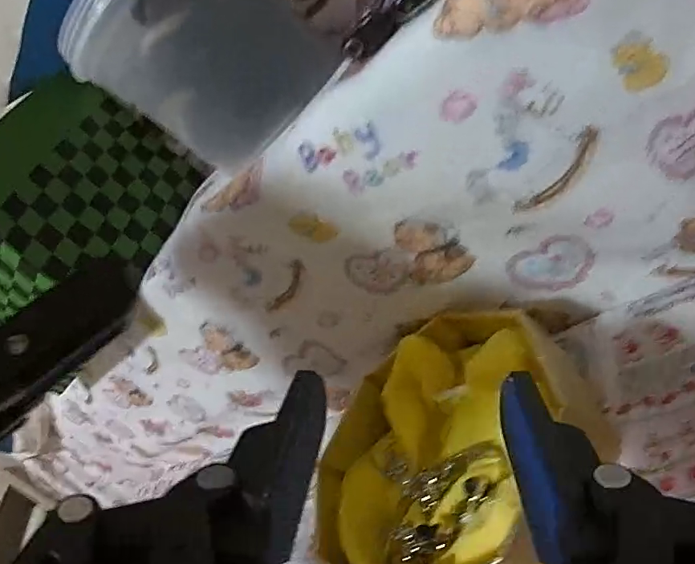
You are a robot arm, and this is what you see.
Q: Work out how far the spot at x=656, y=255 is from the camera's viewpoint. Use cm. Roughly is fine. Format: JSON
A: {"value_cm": 16}
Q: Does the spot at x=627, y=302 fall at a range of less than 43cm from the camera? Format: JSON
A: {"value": true}
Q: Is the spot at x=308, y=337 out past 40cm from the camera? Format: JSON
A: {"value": false}
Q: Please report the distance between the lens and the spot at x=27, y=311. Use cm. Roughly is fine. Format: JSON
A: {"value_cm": 11}
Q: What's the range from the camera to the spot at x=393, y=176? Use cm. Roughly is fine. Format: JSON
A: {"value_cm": 16}
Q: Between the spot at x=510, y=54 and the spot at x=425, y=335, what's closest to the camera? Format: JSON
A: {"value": "spot at x=510, y=54"}
